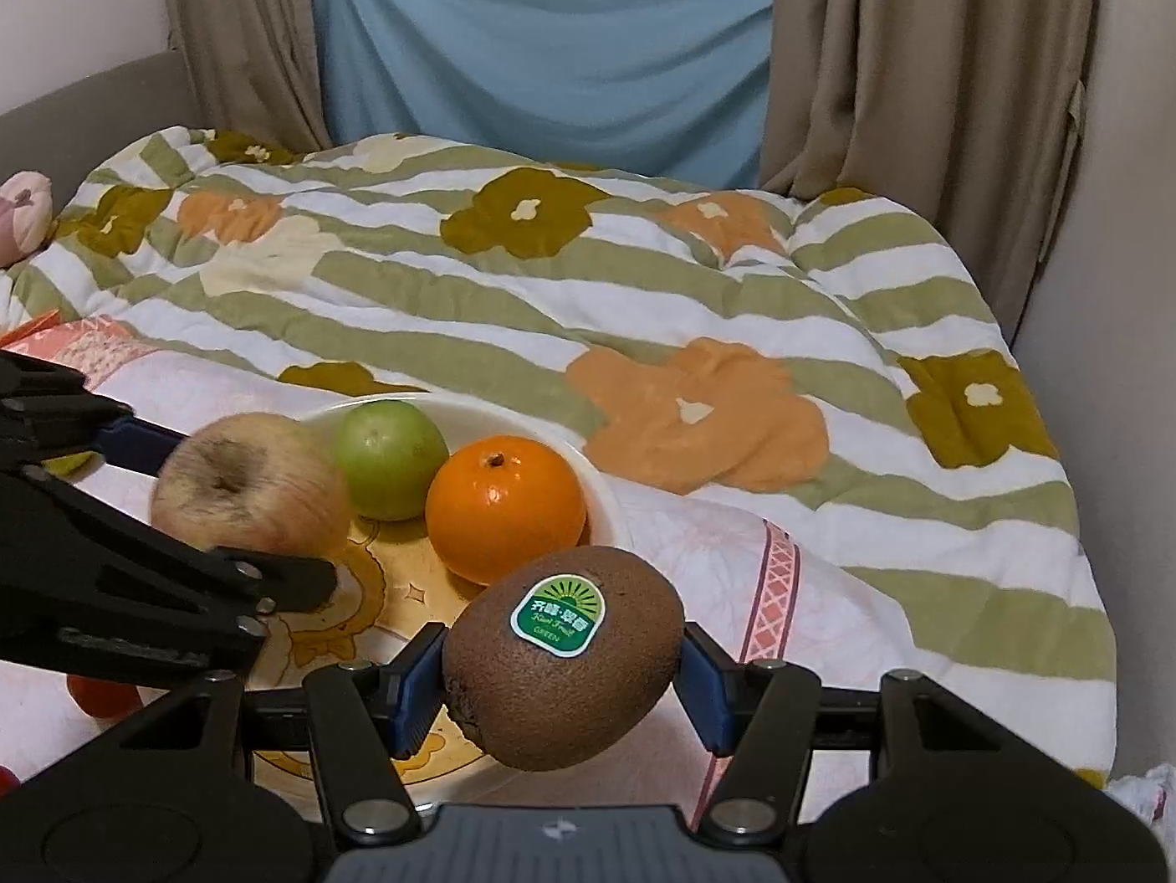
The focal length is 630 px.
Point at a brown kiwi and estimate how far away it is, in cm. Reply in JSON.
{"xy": [536, 706], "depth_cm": 11.5}
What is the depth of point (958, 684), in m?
0.393
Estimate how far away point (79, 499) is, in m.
0.119
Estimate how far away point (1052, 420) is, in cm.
87.4
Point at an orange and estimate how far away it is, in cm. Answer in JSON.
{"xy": [503, 503], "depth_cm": 22.8}
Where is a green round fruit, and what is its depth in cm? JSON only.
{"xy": [391, 450], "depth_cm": 25.2}
